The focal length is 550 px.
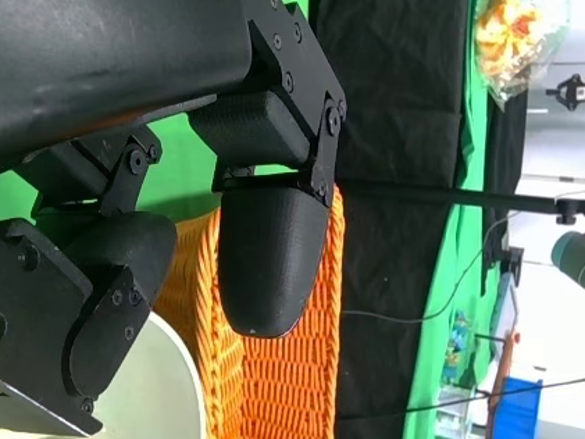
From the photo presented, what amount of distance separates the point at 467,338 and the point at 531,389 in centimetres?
14.9

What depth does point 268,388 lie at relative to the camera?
1.631ft

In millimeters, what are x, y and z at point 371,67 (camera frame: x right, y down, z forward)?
(126, -243, 884)

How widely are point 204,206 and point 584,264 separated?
1295 mm

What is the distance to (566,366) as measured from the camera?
2020mm

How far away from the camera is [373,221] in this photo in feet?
3.145

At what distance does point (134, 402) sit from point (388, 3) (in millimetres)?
735

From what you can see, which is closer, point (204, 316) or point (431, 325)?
point (204, 316)

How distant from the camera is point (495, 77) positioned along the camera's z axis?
3.035ft

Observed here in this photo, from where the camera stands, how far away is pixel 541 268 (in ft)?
6.364

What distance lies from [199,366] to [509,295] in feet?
5.016

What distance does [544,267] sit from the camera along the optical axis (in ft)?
6.405

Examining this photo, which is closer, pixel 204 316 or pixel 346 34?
pixel 204 316

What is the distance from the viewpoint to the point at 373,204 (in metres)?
0.952

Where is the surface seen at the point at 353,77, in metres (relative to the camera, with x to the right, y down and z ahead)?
(0.099, -0.232, 0.901)

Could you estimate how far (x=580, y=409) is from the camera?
202.0 centimetres

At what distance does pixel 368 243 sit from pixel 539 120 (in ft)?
2.784

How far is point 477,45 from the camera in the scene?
0.873 meters

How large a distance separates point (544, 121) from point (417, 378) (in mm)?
909

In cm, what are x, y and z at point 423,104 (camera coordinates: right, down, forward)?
(20.4, -17.9, 86.9)

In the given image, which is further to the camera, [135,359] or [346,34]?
[346,34]
